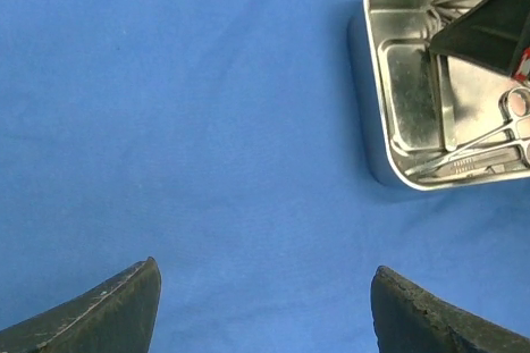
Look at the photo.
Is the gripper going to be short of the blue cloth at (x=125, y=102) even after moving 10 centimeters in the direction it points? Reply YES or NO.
YES.
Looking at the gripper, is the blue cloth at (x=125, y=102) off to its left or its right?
Left.
